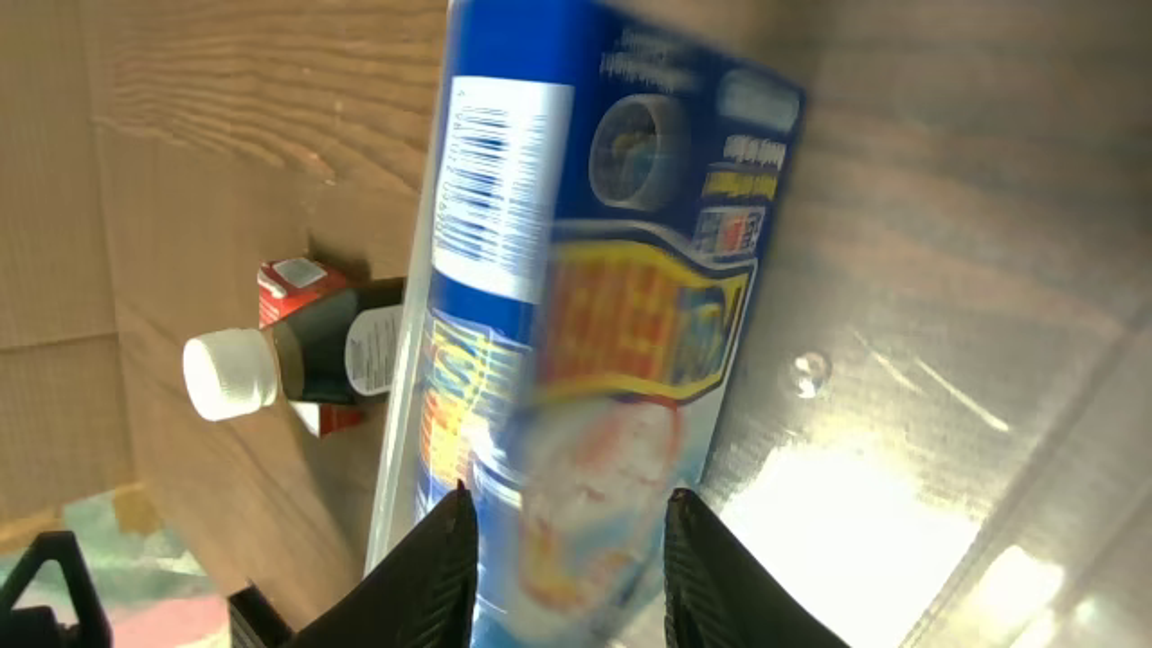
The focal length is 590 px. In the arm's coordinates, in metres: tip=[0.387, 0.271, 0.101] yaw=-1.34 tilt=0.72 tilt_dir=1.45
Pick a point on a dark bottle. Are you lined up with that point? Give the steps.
Dark bottle: at (321, 357)
Spot straight below the gripper: (801, 382)
Offset right in the image ≈ -0.152 m
Offset up in the image ≈ -0.004 m
Image right, in the arm's axes = (cos(yaw), sin(yaw)) = (cos(-1.34), sin(-1.34)) = (0.229, -0.973)
Image up, in the arm's axes = (-sin(yaw), cos(yaw)) = (0.973, 0.229)
Move = offset right * image right + offset up * image up = -0.152 * (0.229, -0.973) + (-0.004) * (0.973, 0.229) = (-0.039, 0.147) m
Goal = tip + move = (0.387, 0.271) + (-0.039, 0.147) = (0.348, 0.418) m
Distance to move = sqrt((-0.039)^2 + 0.147^2) = 0.152 m
Lined up (within 0.02 m)? 0.152 >= 0.02, so no
